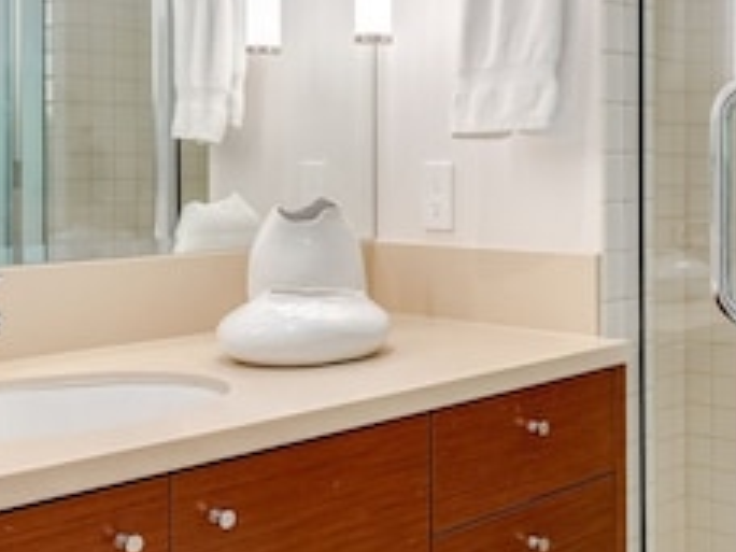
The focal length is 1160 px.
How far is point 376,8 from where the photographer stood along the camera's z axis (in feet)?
6.78

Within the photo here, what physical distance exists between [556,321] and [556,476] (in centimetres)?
30

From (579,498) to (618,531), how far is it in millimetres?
127

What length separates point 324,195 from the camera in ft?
7.07

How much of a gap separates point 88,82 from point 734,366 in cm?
111

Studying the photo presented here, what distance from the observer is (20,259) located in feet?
5.92

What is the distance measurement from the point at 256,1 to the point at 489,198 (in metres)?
0.53

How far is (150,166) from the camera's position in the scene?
6.34 ft

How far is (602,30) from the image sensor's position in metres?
1.84

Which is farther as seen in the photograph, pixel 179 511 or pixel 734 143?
pixel 734 143

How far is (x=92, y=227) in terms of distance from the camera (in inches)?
74.4

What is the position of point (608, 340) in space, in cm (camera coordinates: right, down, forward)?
(39, 10, 183)

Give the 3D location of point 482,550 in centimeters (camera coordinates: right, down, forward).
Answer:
(16, 37, 158)

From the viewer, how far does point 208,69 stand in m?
1.98

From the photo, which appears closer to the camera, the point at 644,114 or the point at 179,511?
the point at 179,511

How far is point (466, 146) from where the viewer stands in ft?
6.76

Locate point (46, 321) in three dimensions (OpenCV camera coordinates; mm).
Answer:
(-469, 62, 1818)

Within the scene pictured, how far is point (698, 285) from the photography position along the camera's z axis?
73.5 inches

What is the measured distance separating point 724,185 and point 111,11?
1000 millimetres

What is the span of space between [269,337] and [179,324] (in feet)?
1.23

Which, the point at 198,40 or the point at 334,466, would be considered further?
the point at 198,40
